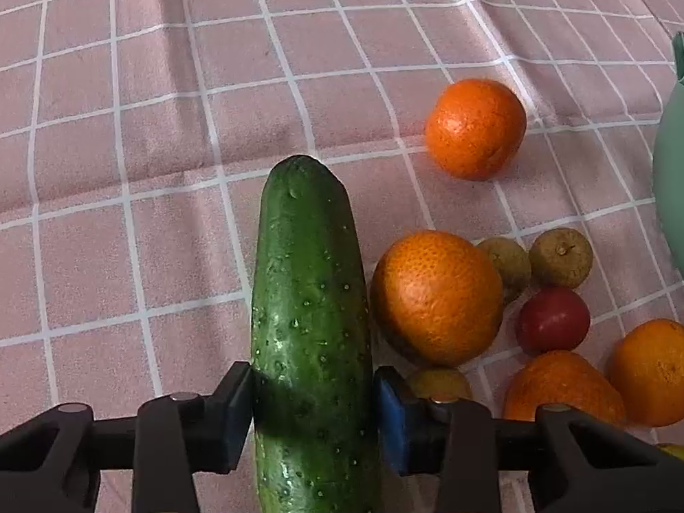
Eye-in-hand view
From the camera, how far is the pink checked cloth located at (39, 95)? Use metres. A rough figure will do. About 0.20 metres
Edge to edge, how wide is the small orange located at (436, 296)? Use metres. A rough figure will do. About 0.04 metres
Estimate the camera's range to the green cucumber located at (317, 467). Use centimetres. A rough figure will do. About 12 centimetres
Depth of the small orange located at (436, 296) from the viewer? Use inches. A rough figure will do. About 6 inches
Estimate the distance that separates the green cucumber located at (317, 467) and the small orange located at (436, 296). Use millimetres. About 60 millimetres
